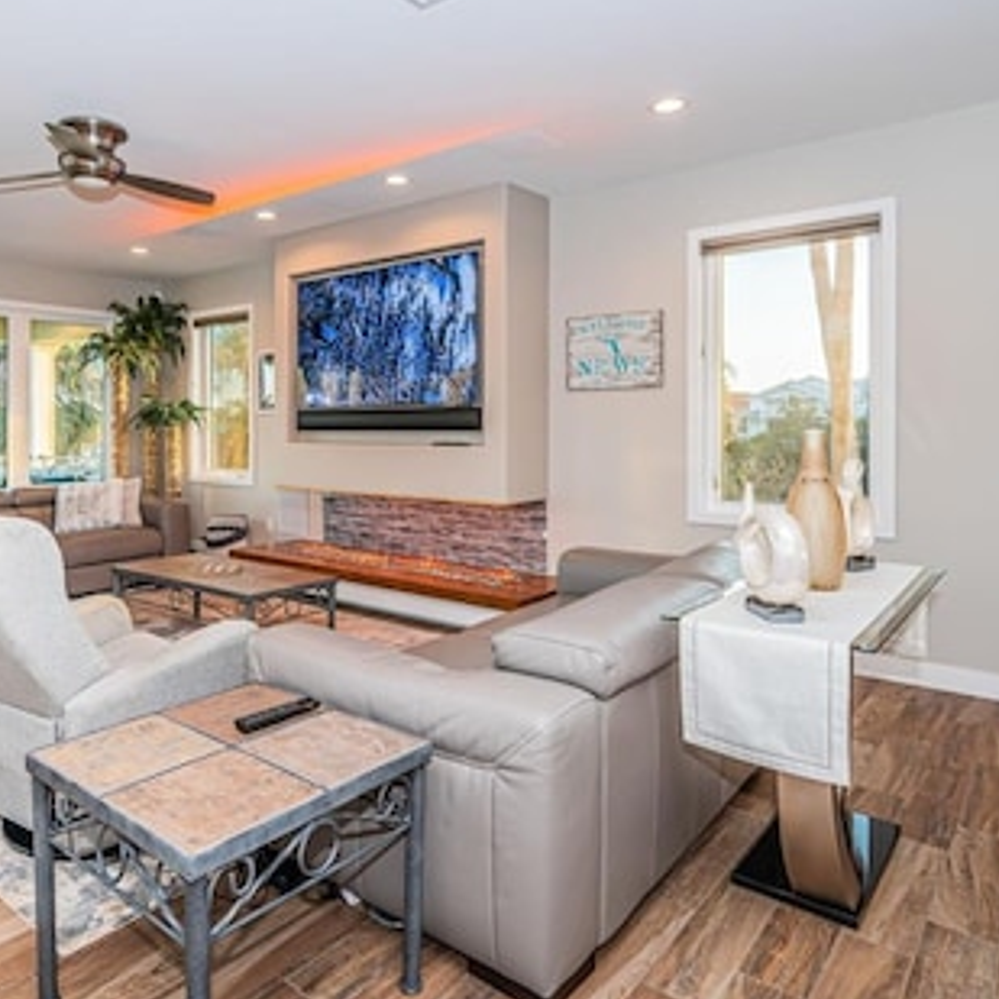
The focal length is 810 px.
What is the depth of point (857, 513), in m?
2.746
